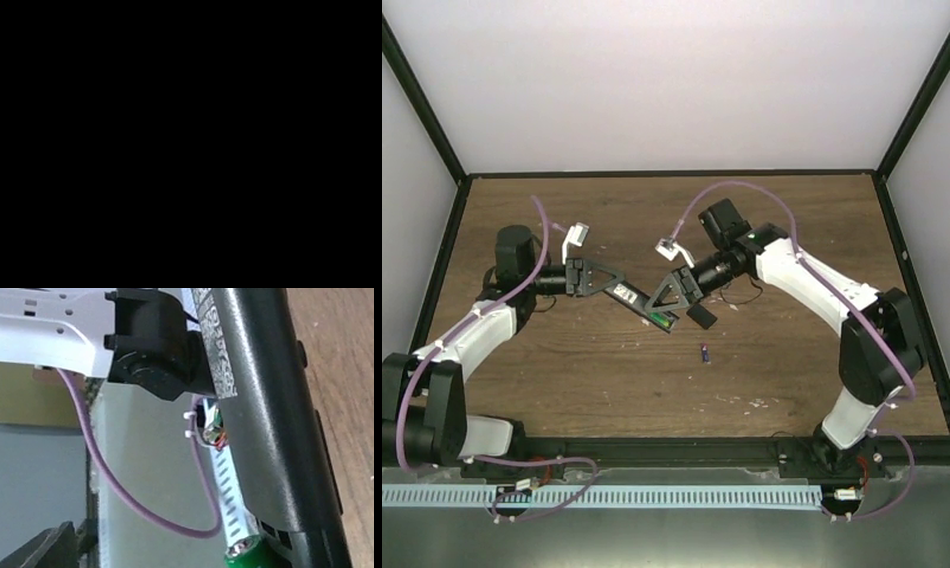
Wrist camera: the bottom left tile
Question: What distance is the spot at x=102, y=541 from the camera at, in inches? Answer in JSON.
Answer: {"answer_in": 32.0}

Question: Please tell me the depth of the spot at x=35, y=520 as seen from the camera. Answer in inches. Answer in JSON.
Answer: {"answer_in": 125.9}

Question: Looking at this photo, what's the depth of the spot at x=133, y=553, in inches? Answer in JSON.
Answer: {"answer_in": 26.9}

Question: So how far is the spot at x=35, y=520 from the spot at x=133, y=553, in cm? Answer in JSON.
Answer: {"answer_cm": 270.2}

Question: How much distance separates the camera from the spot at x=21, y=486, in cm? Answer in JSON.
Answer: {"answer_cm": 323.5}

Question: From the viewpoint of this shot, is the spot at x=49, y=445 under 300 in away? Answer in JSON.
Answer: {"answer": true}

